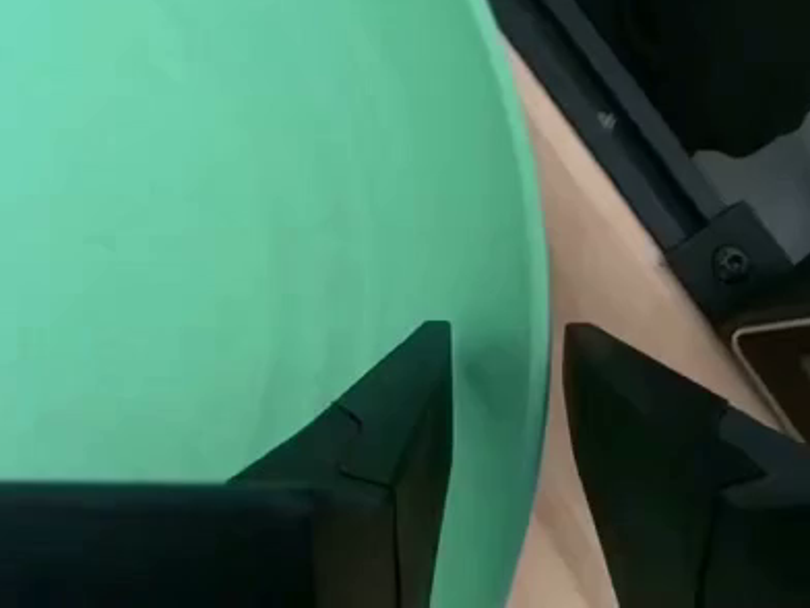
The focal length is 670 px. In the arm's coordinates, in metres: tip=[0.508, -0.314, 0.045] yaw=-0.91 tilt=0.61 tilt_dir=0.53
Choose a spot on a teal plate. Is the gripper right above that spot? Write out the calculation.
Teal plate: pixel (160, 162)
Spot straight below the gripper: (514, 359)
Offset right in the image ~ -0.072 m
Offset up in the image ~ 0.044 m
Image right, in the arm's axes = (cos(yaw), sin(yaw)) = (cos(-0.91), sin(-0.91)) = (0.614, -0.790)
Image up, in the arm's axes = (-sin(yaw), cos(yaw)) = (0.790, 0.614)
Move = offset right * image right + offset up * image up = -0.072 * (0.614, -0.790) + 0.044 * (0.790, 0.614) = (-0.009, 0.084) m
Target = tip + move = (0.508, -0.314) + (-0.009, 0.084) = (0.499, -0.230) m
Length of the move = sqrt((-0.009)**2 + 0.084**2) = 0.084 m
Lined up (within 0.02 m)? 0.084 >= 0.02, so no
